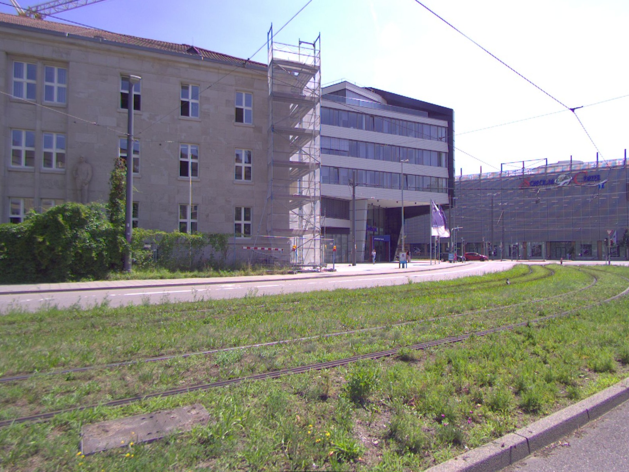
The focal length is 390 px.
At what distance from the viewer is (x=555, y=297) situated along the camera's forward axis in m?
11.4

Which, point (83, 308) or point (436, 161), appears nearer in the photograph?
point (83, 308)

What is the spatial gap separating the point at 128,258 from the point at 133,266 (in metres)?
0.50

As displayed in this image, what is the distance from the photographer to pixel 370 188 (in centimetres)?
5209

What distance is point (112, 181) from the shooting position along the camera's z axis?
61.1ft

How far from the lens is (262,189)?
80.8 feet

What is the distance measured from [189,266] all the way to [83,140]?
9305 mm

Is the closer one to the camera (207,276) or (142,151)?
(207,276)

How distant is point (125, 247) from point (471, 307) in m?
14.6

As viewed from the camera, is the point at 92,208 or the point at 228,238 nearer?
the point at 92,208

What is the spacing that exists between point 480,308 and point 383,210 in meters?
54.0

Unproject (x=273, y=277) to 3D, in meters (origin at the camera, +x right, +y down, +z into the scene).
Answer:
(-2.03, 1.95, 18.85)

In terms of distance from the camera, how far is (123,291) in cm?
1290

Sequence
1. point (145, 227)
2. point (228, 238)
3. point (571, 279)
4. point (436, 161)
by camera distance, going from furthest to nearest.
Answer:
point (436, 161), point (228, 238), point (145, 227), point (571, 279)

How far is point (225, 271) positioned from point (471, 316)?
45.8ft

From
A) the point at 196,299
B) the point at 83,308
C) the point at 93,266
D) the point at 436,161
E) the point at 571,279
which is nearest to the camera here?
the point at 83,308

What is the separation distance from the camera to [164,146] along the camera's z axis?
74.4 feet

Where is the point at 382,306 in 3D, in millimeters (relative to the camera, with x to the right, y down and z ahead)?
(1582, 1581, 8949)

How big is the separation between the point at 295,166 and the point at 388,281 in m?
13.9

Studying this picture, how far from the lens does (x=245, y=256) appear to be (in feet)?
78.9

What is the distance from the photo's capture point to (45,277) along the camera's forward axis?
15675 mm

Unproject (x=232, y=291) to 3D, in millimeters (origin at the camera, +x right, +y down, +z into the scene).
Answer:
(-2769, 1816, 13143)

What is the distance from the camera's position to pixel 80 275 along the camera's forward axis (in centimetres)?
1614
